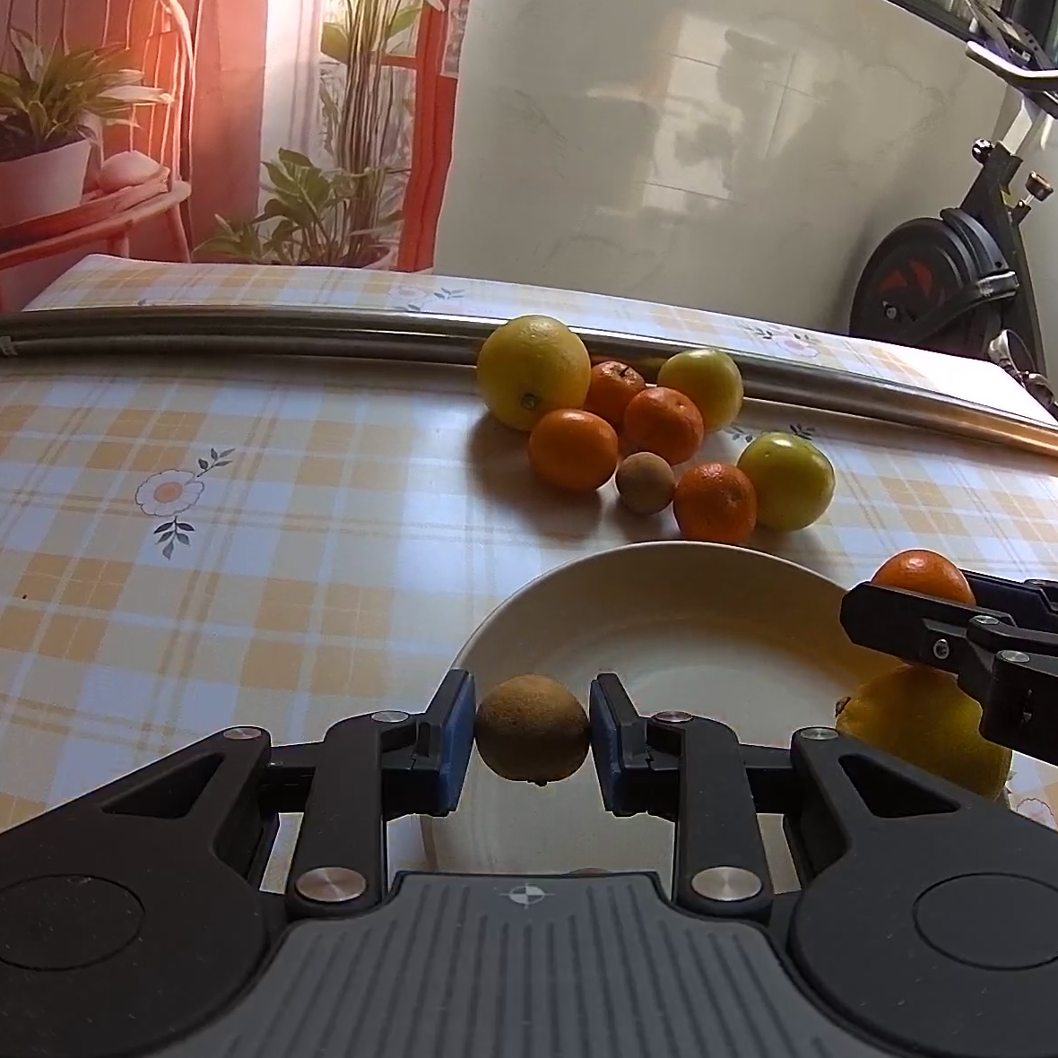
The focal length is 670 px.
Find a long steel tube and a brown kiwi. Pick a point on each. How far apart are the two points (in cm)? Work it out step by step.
Long steel tube: at (259, 333), depth ≈ 33.6 cm
Brown kiwi: at (533, 729), depth ≈ 13.0 cm
Difference in the image plane ≈ 20.8 cm
Depth difference = 33.6 - 13.0 = 20.6 cm
Straight-line distance = √(difference in the image plane² + depth difference²) = √(20.8² + 20.6²) = 29.3 cm
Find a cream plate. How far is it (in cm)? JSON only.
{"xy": [722, 632], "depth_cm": 24.3}
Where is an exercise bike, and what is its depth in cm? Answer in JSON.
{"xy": [946, 283], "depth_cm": 106.5}
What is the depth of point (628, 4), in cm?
102.2
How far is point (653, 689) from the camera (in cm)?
22.3
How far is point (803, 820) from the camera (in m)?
0.081
